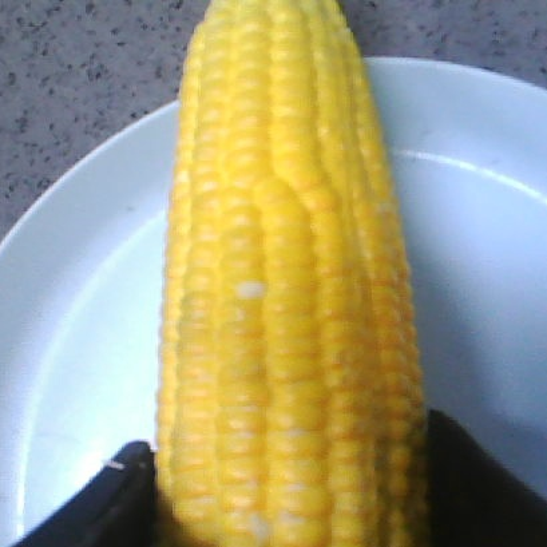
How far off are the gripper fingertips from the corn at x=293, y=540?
About 0.023 m.
